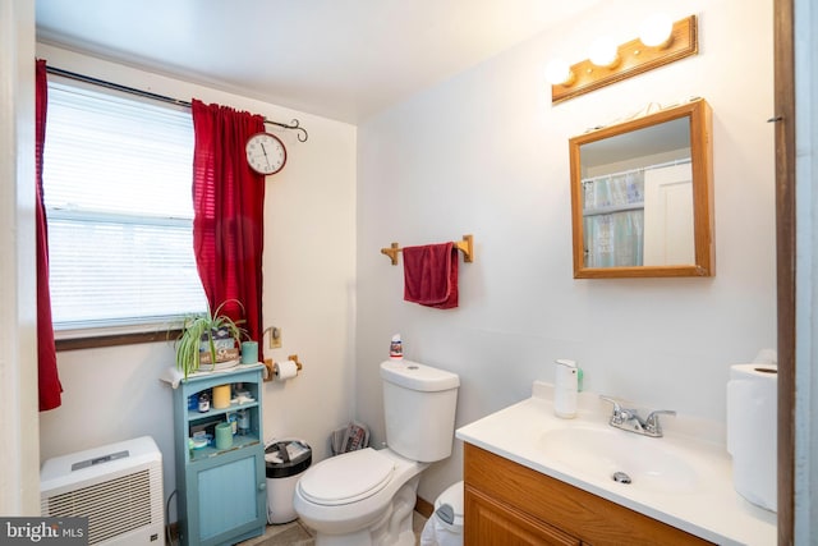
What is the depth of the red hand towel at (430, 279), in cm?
191.1
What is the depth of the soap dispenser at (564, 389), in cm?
136.5
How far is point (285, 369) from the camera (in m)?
2.178
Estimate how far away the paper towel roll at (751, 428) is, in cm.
86.5
